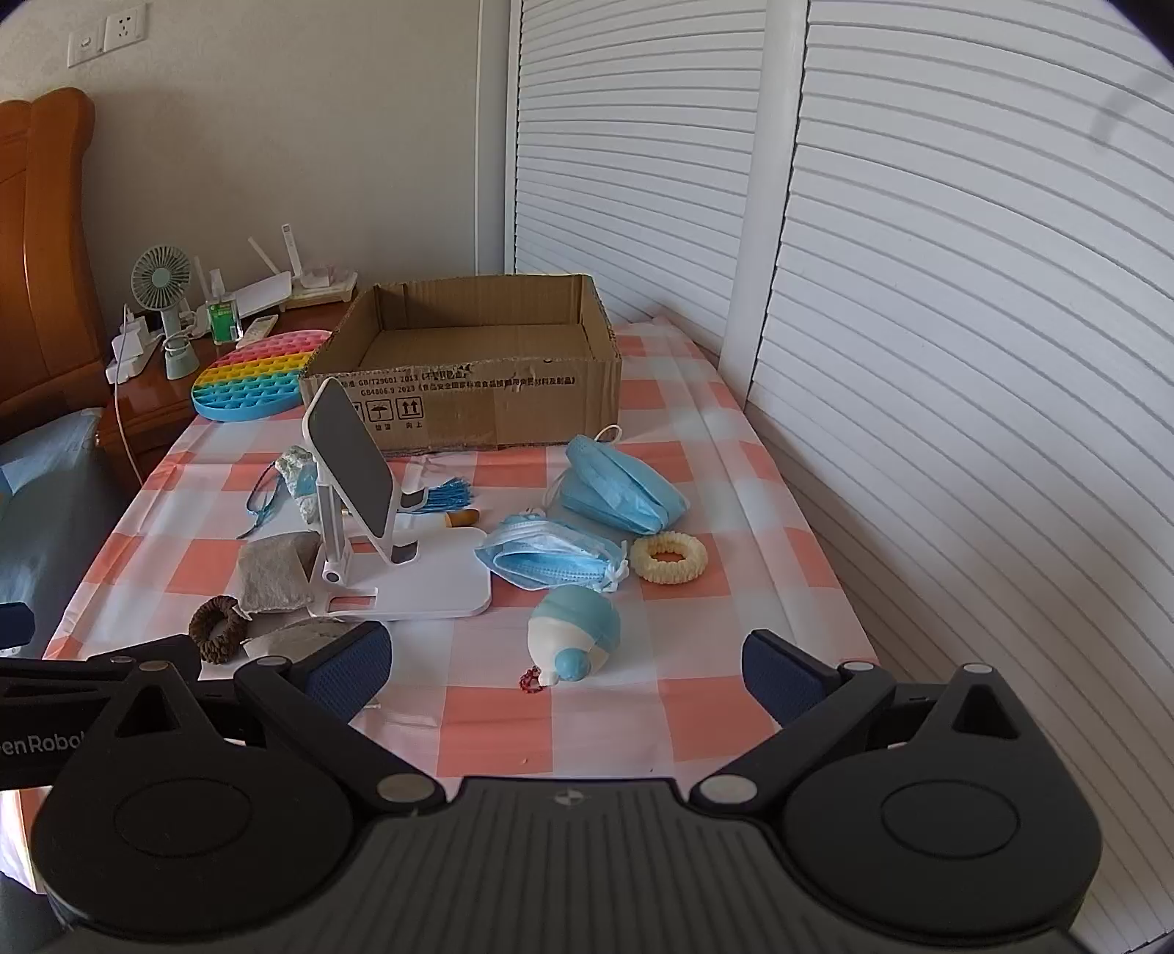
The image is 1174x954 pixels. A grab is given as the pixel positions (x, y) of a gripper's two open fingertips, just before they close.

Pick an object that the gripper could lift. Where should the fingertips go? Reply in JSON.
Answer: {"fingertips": [[511, 651], [637, 654]]}

